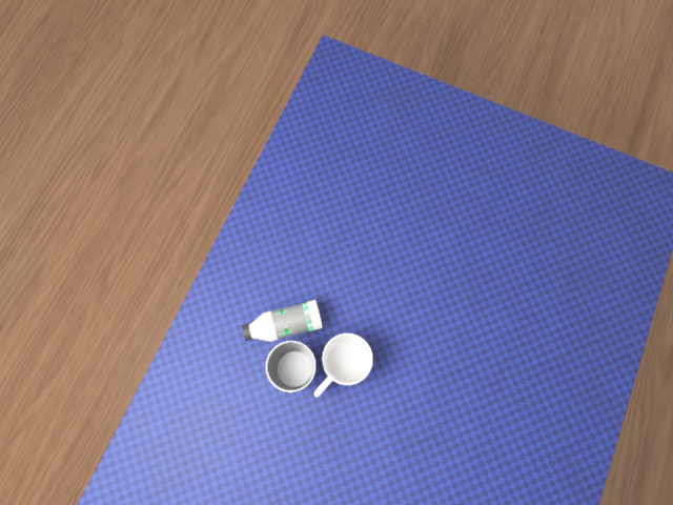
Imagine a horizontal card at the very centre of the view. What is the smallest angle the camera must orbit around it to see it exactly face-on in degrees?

15

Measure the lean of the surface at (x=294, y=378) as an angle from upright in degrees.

90

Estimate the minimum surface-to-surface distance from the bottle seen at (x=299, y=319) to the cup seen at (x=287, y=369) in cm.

2

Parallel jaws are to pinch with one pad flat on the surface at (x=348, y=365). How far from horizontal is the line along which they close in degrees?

90

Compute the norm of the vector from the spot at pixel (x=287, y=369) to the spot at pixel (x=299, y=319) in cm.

10

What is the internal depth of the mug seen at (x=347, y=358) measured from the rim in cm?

8

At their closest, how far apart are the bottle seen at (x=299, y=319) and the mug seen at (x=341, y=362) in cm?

3

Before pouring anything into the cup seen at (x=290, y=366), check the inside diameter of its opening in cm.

8

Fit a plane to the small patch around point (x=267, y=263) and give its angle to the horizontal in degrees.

0

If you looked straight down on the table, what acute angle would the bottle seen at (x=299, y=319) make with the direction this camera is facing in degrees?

72

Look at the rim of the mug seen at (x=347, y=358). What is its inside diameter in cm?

8

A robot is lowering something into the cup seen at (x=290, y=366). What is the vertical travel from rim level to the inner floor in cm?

11

